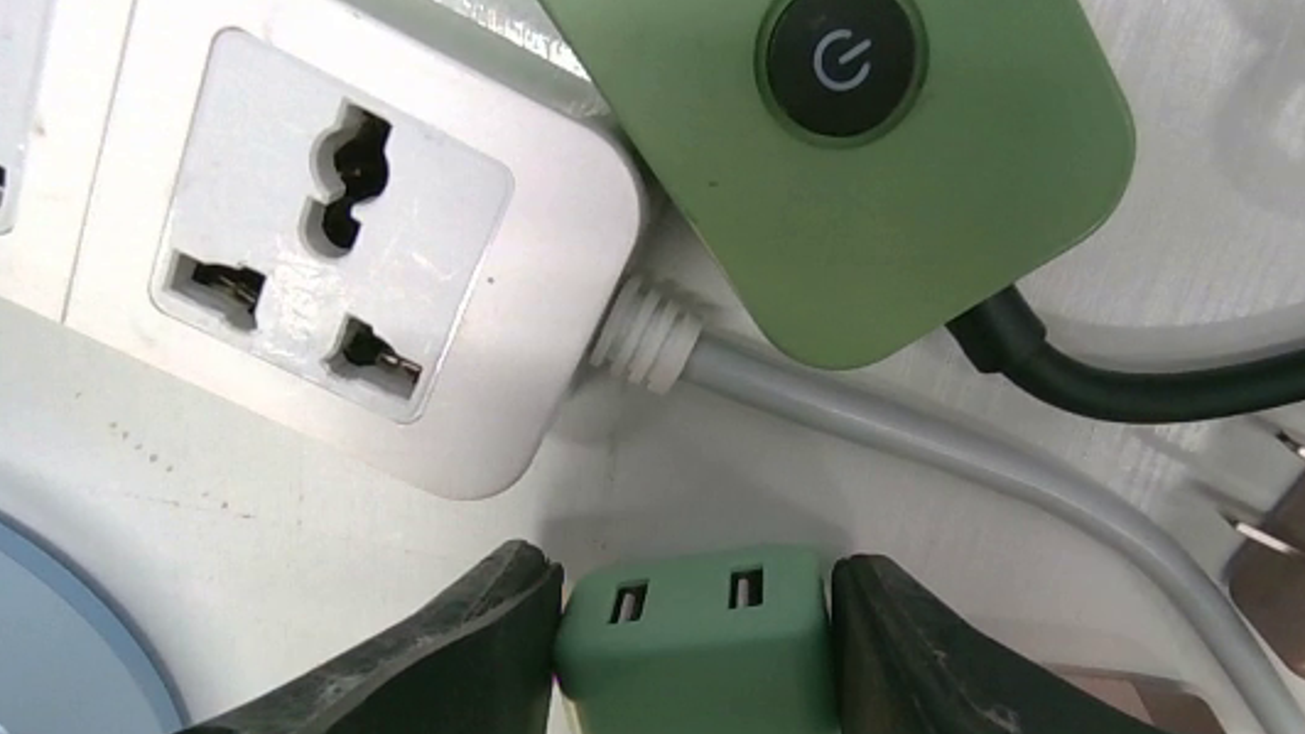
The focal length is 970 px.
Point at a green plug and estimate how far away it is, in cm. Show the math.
Position in the image: (695, 664)
Endpoints: (577, 733), (835, 703)
Span in the image = √((835 - 577)² + (733 - 703)²) = 260 px
True span ≈ 3.6 cm
Depth = focal length · true span / span in the image = 970 · 3.6 / 260 = 13.4 cm
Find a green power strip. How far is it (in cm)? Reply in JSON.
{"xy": [852, 62], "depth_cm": 9.7}
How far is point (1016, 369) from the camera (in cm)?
12.3
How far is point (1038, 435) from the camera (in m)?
0.143
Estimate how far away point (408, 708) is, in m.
0.084
